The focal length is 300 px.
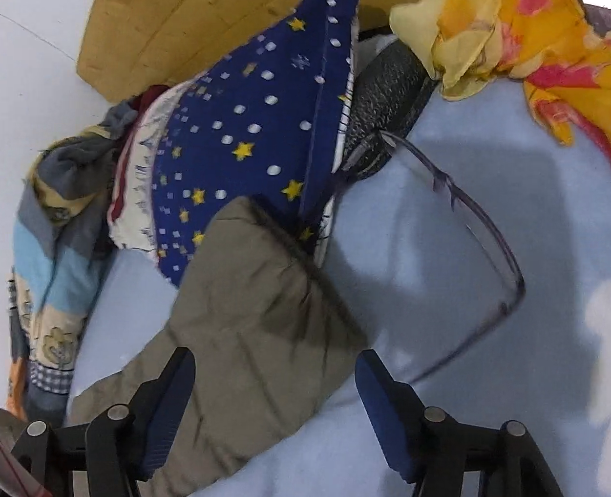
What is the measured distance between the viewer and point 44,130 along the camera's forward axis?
2.154ft

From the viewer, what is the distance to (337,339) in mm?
167

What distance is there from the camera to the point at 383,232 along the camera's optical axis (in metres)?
0.207

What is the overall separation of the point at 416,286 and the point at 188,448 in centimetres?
21.3

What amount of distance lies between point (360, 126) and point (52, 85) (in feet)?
3.584

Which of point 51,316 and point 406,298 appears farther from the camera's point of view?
point 51,316

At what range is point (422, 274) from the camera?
0.577ft

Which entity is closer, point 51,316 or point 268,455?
point 268,455

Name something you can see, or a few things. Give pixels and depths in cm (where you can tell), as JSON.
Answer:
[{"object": "blue star pillow", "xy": [259, 132], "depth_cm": 20.9}, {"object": "yellow patterned cloth", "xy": [537, 34]}, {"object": "dark case", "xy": [386, 93], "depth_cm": 18.2}, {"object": "wooden headboard", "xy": [230, 0]}]

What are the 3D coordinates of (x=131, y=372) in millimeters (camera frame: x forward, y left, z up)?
(267, 187, -133)

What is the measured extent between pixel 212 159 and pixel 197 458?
0.247 m

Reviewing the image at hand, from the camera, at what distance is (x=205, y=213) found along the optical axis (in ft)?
0.802

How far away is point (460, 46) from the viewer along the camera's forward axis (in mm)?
123

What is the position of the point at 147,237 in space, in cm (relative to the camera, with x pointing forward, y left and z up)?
(42.0, 24.3, 2.1)

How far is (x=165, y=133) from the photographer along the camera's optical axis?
31.2 centimetres

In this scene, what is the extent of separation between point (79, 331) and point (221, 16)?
656mm

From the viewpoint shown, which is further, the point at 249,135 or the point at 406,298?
the point at 249,135

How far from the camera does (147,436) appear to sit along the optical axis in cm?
5.9
